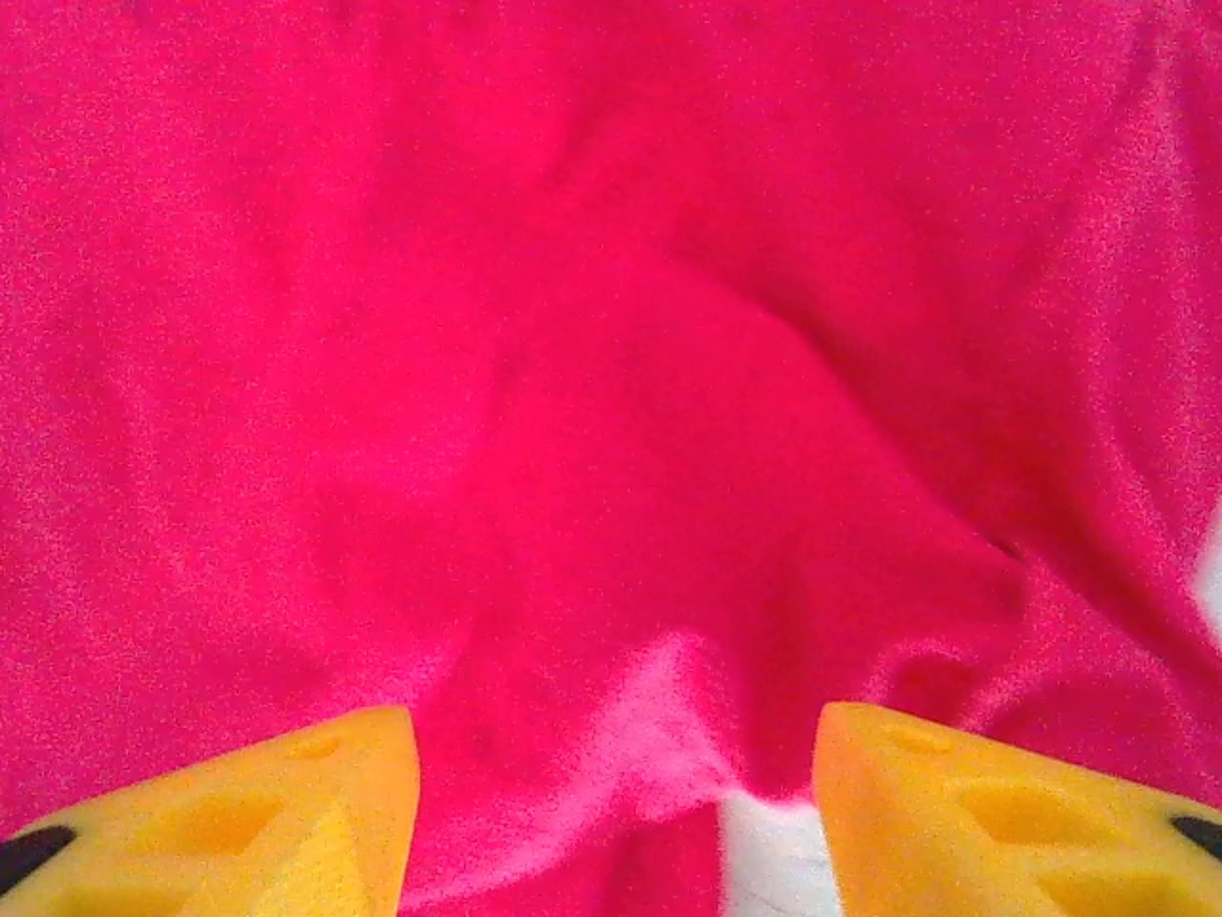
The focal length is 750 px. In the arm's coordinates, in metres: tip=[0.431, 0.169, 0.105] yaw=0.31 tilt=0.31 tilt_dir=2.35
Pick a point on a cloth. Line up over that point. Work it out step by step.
Cloth: pixel (608, 386)
Going straight down, the gripper lands at: (666, 539)
Offset right in the picture ≈ -0.015 m
Offset up in the picture ≈ 0.036 m
Picture right, in the arm's axes = (cos(yaw), sin(yaw)) = (cos(0.31), sin(0.31)) = (0.952, 0.305)
Picture up, in the arm's axes = (-sin(yaw), cos(yaw)) = (-0.305, 0.952)
Move = offset right × picture right + offset up × picture up = -0.015 × (0.952, 0.305) + 0.036 × (-0.305, 0.952) = (-0.025, 0.030) m
New position = tip + move = (0.431, 0.169) + (-0.025, 0.030) = (0.406, 0.199) m
Length of the move = √((-0.025)² + 0.030²) = 0.039 m
Lined up already (within 0.02 m)? 0.039 ≥ 0.02, so no
